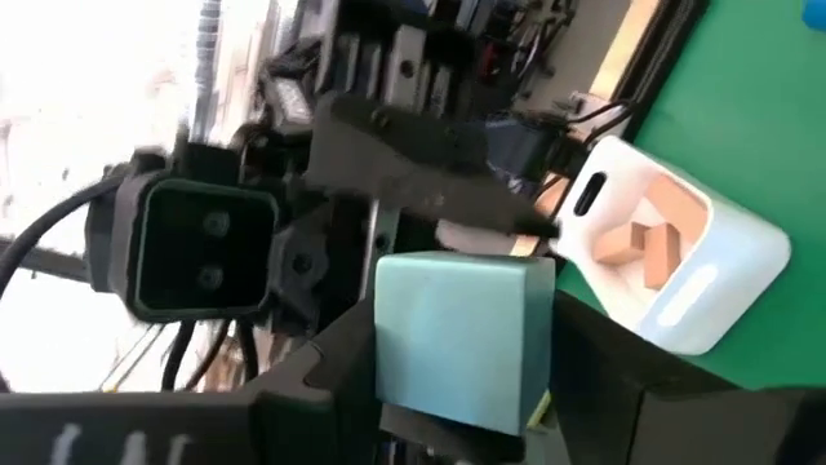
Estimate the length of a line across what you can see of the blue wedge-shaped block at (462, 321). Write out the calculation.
Actual size ≈ 3.2 cm
Edge pixels: (456, 420), (466, 257)
Apparent size = √((466 - 456)² + (420 - 257)²) = 163 px
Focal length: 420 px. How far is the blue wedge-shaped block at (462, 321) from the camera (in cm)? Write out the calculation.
Distance from the camera = focal length · actual size / apparent size = 420 · 3.2 / 163 = 8.2 cm
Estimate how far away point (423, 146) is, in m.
0.126
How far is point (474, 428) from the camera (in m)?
0.087
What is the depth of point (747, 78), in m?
0.380
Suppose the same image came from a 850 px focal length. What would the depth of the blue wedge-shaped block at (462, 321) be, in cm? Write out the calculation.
Distance from the camera = focal length · actual size / apparent size = 850 · 3.2 / 163 = 16.7 cm
